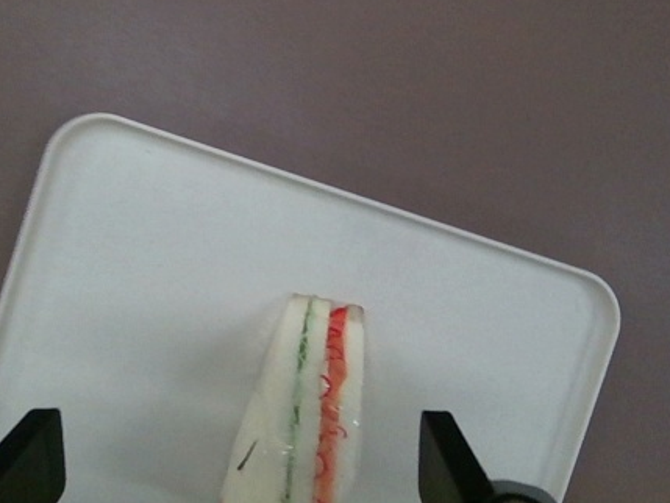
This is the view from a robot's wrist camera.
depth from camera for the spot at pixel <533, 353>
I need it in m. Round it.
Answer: Roughly 0.41 m.
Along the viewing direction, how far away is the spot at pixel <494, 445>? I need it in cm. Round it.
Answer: About 41 cm.
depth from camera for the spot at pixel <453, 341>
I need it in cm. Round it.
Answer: Depth: 40 cm.
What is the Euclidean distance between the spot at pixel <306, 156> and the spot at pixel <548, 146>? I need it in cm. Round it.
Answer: They're about 16 cm apart.
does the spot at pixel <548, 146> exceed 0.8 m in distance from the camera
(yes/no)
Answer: no
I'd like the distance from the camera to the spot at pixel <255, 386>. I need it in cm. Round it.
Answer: It's 38 cm away.
